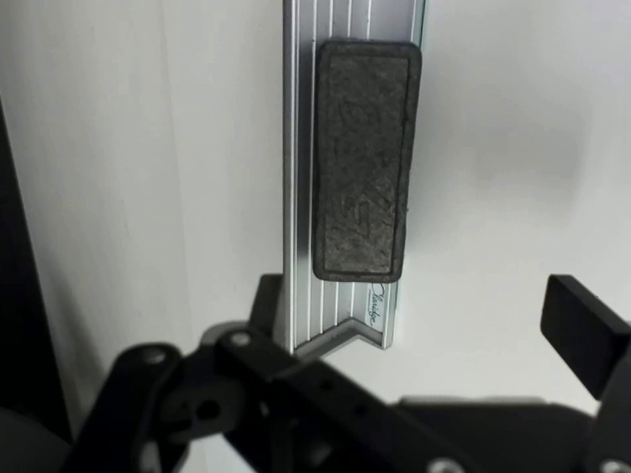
**how wide would u say the black eraser at pixel x=366, y=69 is**
5.1 centimetres

**Give the true size of the black eraser at pixel x=366, y=69 along its longest axis.**
12.7 centimetres

**What's nearer the camera in this picture, the grey whiteboard tray at pixel x=331, y=313 or the black eraser at pixel x=366, y=69?**
the black eraser

